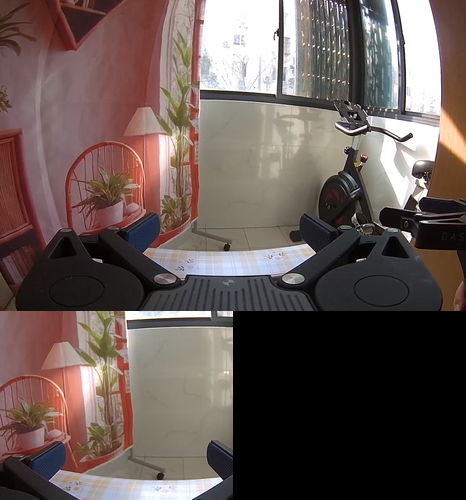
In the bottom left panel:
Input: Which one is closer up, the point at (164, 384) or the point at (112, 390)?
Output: The point at (112, 390).
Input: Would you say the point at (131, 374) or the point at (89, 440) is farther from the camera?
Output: The point at (131, 374).
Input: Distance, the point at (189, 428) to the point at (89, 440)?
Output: 0.75 m.
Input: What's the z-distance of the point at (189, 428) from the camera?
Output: 1.53 m.
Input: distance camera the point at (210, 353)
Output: 1.35 m.
